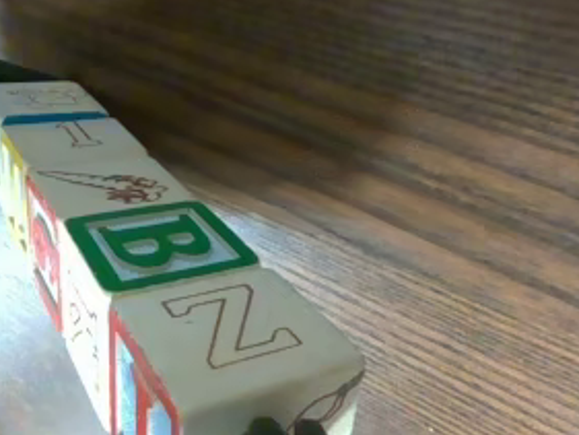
The spot at pixel column 9, row 54 sits 0.235 m from the camera.
The spot at pixel column 528, row 165 has a depth from the camera of 0.129 m.
The spot at pixel column 184, row 256 is at a depth of 0.123 m.
By my estimate, the spot at pixel column 194, row 69 is 0.178 m from the camera.
From the viewpoint of this photo, the spot at pixel column 176, row 50 is 0.181 m away.
Along the camera's viewing axis, the spot at pixel column 145, row 73 is 0.192 m out.
Going straight from the spot at pixel column 528, row 165 to the spot at pixel column 184, row 256 covers 0.068 m.
The spot at pixel column 233, row 295 lies at roughly 0.113 m from the camera.
